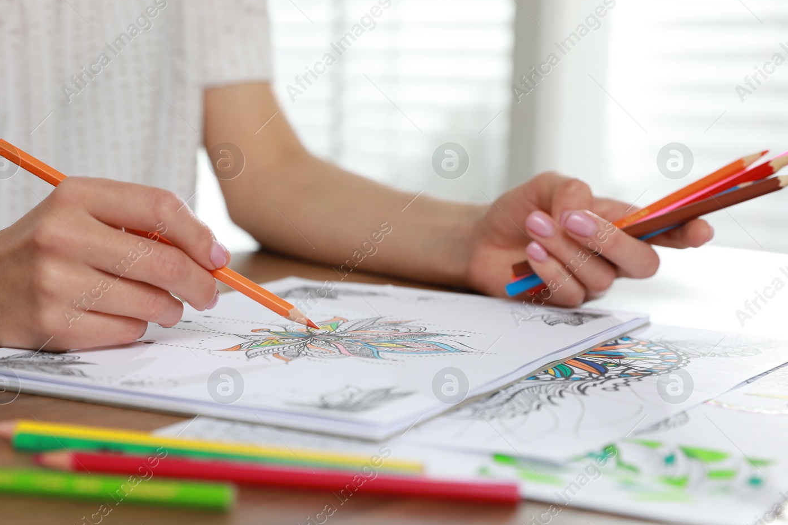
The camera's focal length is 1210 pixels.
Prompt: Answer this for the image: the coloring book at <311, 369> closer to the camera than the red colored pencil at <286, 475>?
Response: no

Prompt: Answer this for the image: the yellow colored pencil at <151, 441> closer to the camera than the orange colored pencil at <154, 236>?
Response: yes

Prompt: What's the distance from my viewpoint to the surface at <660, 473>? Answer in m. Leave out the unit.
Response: 0.407

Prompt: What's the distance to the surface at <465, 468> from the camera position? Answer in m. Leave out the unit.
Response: 0.409

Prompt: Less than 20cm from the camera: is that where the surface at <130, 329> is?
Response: no

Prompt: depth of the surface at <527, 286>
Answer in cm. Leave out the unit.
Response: 67.2

